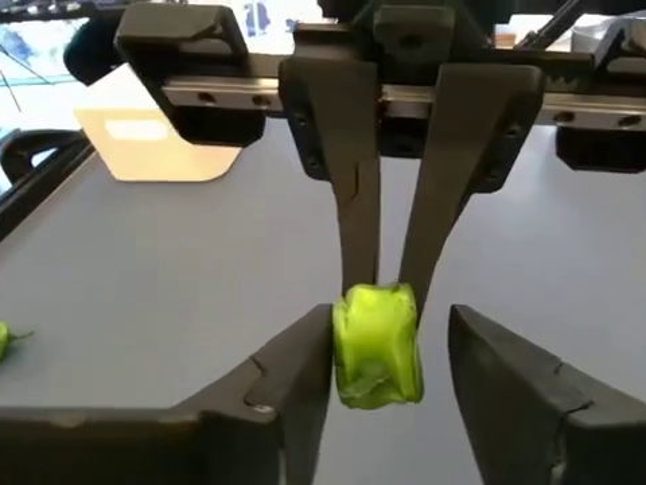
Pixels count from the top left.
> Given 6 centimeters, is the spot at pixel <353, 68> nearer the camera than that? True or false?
False.
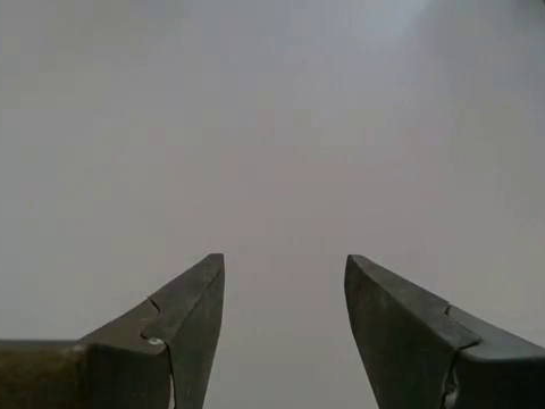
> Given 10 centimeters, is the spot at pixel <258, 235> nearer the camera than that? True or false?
False.
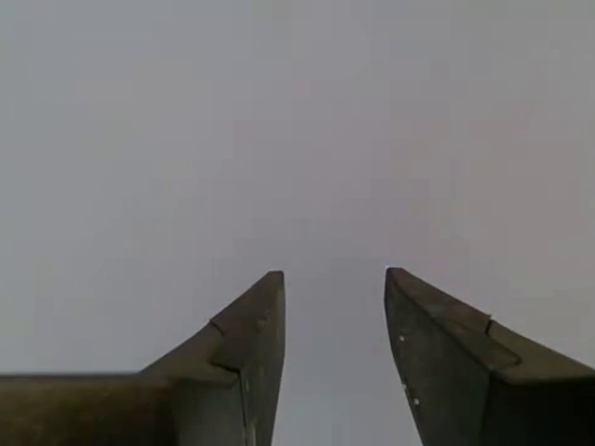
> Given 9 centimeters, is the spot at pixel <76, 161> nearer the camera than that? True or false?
False.
